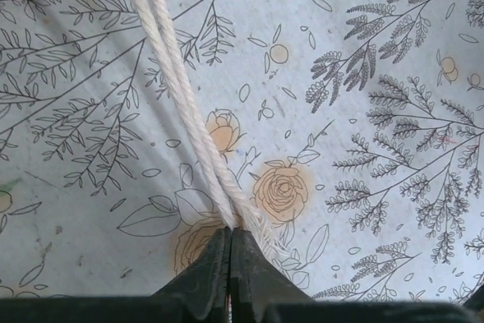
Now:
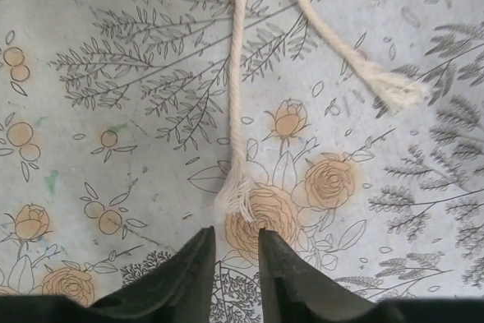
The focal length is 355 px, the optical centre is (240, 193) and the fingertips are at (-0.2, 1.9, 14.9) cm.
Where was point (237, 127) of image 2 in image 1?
[164, 153]
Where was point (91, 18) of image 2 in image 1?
out of view
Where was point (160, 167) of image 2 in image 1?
[78, 221]
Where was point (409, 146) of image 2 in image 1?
[351, 136]
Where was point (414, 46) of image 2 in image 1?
[332, 31]
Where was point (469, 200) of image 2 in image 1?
[419, 177]
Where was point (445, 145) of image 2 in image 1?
[385, 127]
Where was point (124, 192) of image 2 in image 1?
[37, 264]
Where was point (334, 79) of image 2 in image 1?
[260, 79]
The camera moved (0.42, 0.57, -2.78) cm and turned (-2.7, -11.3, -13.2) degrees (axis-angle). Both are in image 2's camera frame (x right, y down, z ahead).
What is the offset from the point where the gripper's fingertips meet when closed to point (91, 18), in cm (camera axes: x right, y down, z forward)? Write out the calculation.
Match in image 1: out of view, so can't triangulate
Depth by eye ~ 16.9 cm
Right of the camera ~ -7.2 cm
Down from the camera ~ -8.5 cm
Offset = (right, down, depth) - fingertips = (-7.2, -8.5, 16.9) - (-0.2, 1.9, 14.9) = (-7.0, -10.4, 2.0) cm
Is that point where the fingertips would close? no
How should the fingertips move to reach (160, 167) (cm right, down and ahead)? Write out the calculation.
Match in image 1: (78, 221)
Lens distortion: small
Corrected for the turn = (78, 221) rotated by (2.7, 11.3, 13.2) degrees = (156, 176)
Disparity in y = 176 - 167 = 9 px, too small to triangulate
Depth by eye ~ 17.8 cm
Right of the camera = (x - centre x) * depth / focal length = (160 - 240) * 17.8 / 355 = -4.0 cm
Down from the camera = (y - centre y) * depth / focal length = (167 - 193) * 17.8 / 355 = -1.3 cm
Offset = (right, down, depth) - fingertips = (-4.0, -1.3, 17.8) - (-0.2, 1.9, 14.9) = (-3.8, -3.2, 2.9) cm
Is that point where the fingertips would close? no
